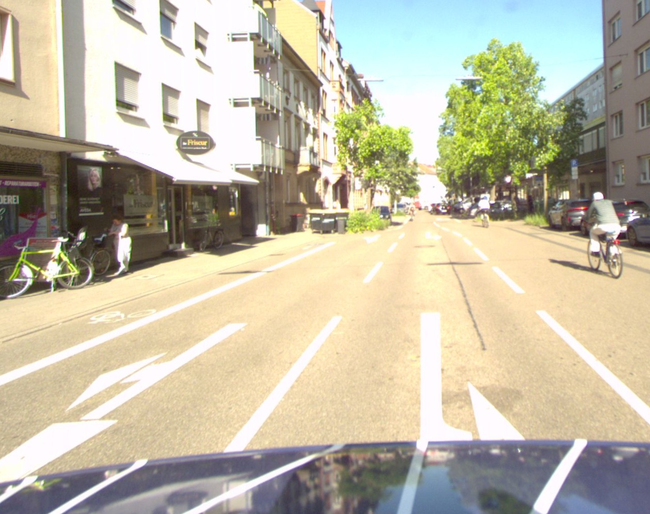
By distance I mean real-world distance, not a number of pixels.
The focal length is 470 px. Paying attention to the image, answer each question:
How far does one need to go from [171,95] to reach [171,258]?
531cm

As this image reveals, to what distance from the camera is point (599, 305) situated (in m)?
6.74

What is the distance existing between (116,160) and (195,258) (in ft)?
14.8

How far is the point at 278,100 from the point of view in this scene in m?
22.7

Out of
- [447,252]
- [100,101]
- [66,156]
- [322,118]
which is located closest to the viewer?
[66,156]

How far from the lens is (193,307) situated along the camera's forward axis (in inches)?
361

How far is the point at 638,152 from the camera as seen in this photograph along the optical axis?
20766 mm

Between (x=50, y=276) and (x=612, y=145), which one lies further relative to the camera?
(x=612, y=145)

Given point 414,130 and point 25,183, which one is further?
point 414,130

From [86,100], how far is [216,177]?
4424 millimetres

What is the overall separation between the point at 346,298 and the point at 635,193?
20.6m

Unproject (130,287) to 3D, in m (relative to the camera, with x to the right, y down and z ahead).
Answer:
(-4.11, 0.61, 11.75)

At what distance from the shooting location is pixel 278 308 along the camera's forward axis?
831cm

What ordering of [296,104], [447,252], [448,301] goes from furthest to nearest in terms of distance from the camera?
1. [296,104]
2. [447,252]
3. [448,301]

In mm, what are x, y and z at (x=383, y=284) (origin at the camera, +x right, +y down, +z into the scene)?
(1300, 554, 9780)

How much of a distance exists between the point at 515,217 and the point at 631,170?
40.3 feet

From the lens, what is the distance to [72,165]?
1213 cm

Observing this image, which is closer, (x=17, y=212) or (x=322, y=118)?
(x=17, y=212)

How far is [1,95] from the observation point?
10.4 m

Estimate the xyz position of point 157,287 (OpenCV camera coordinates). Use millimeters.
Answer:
(-3557, 606, 11790)

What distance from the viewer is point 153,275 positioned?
13.4 m

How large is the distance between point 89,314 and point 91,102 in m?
6.15

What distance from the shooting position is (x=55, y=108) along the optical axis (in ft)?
38.3
